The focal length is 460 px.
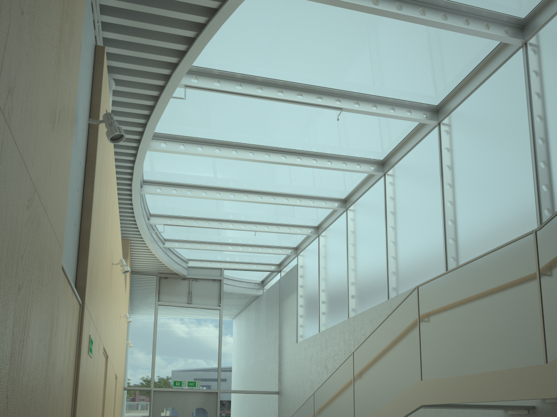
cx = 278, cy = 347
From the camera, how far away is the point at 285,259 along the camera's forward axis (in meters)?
14.8

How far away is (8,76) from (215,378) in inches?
517

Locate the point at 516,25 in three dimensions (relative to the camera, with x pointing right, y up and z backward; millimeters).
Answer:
(2927, 3952, -5683)

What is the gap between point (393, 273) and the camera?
8.44 metres

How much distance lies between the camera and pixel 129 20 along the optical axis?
473cm

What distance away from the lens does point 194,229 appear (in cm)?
1200

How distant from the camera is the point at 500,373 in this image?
3.66 m

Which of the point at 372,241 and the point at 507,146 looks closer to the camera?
the point at 507,146

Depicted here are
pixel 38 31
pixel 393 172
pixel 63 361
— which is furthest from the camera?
pixel 393 172

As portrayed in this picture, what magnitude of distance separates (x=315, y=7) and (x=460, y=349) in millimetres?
4247

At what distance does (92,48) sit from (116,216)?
2686mm

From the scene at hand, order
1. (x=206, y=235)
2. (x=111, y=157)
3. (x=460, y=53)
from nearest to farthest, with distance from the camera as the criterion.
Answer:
(x=111, y=157)
(x=460, y=53)
(x=206, y=235)

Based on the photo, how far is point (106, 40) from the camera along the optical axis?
5.07 m

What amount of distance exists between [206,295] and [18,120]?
13.3 meters

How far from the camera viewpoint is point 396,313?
5.25 meters

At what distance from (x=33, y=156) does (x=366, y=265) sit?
27.5ft

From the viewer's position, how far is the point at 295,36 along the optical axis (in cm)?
569

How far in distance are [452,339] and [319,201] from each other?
6945 mm

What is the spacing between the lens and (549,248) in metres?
3.31

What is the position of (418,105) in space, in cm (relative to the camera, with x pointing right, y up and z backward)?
(218, 376, -719)

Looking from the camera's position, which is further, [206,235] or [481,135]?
[206,235]

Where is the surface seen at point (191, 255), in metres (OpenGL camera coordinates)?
(-2.67, 2.79, -14.14)

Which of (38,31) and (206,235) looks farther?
(206,235)
